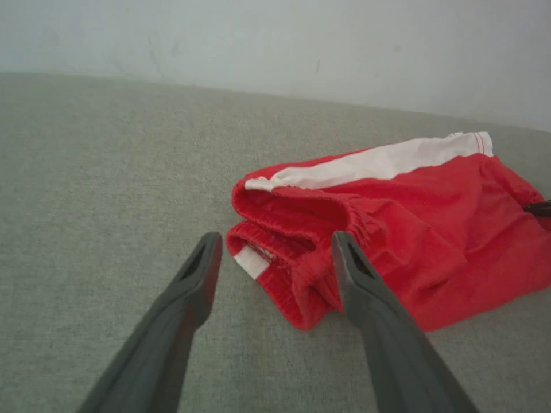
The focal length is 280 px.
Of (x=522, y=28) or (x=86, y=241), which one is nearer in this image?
(x=86, y=241)

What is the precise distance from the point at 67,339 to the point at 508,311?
27.9 cm

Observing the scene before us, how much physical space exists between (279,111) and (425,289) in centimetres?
24.6

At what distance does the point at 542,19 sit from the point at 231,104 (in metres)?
0.527

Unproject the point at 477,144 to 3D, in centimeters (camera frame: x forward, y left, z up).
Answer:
(29.1, -22.0, 6.8)

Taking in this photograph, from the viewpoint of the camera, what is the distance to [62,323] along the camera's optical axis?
151 mm

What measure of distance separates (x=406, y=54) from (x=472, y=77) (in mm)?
146

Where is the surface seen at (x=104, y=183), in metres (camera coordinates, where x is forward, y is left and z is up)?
(0.214, 0.128, 0.017)

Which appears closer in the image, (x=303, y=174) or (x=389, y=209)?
(x=389, y=209)

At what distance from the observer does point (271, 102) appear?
347 millimetres

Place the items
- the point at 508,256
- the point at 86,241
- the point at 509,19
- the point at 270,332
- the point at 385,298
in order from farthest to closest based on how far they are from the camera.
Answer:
the point at 509,19 → the point at 508,256 → the point at 86,241 → the point at 270,332 → the point at 385,298

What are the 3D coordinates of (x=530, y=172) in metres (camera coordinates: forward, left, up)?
(0.326, -0.316, 0.041)

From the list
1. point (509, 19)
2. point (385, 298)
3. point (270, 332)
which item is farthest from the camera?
point (509, 19)

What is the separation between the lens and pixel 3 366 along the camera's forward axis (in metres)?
0.136

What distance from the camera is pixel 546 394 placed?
0.164m

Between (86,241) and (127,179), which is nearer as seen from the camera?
(86,241)

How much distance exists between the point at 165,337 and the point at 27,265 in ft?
0.516

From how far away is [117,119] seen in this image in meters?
0.273

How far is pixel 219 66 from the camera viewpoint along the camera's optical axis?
0.458 meters

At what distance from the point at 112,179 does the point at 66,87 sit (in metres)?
0.181

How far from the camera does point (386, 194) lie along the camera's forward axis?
21.3 cm

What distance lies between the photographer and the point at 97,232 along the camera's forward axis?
18.6cm

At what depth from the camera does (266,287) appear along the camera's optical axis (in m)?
0.167
